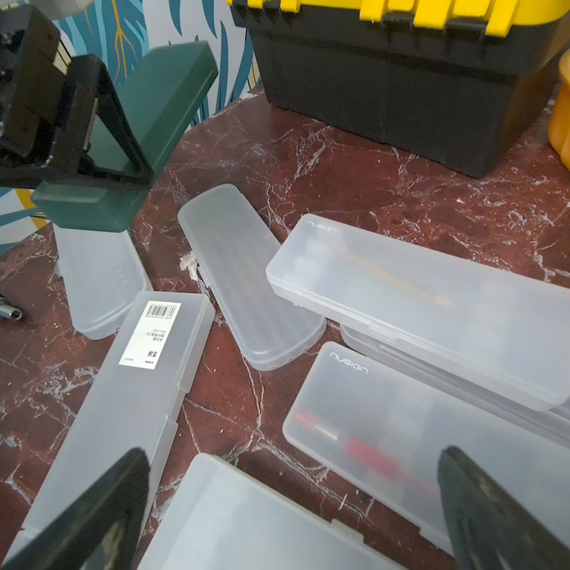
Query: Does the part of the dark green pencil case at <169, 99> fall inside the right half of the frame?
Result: no
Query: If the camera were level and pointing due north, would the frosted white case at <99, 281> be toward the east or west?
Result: west
